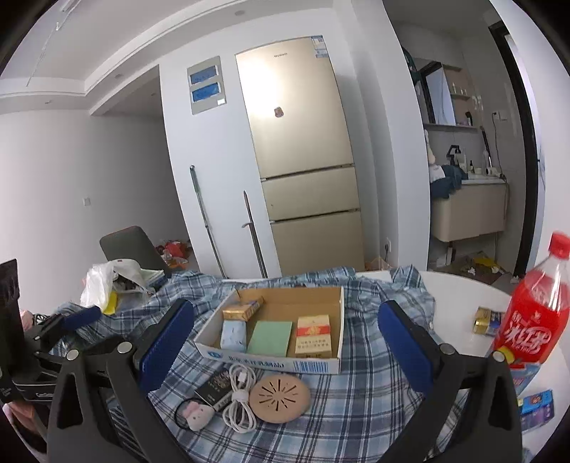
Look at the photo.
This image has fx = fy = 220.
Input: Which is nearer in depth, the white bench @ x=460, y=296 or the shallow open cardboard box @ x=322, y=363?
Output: The shallow open cardboard box.
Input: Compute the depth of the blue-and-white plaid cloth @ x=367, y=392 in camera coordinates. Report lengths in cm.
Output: About 22.2 centimetres.
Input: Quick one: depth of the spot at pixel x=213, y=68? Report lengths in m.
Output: About 1.377 metres.
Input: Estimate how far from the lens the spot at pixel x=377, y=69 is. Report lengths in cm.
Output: About 92.0 centimetres.
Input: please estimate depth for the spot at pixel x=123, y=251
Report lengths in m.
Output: About 0.980 metres.
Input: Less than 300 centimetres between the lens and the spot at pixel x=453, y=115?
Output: Yes.
